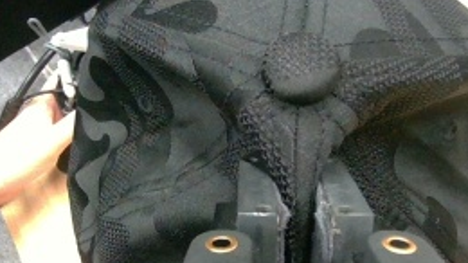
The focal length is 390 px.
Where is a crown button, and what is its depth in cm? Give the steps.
Position in the image: (303, 67)
Opposite edges: (265, 56), (333, 79)
Apparent span = sqrt((333 - 265)^2 + (79 - 56)^2) = 72 px
Real span ≈ 1.8 cm
Depth = focal length * real span / apparent span = 390 * 1.8 / 72 = 9.8 cm
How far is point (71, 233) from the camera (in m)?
0.383
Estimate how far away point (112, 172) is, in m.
0.140
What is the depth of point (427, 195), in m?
0.129
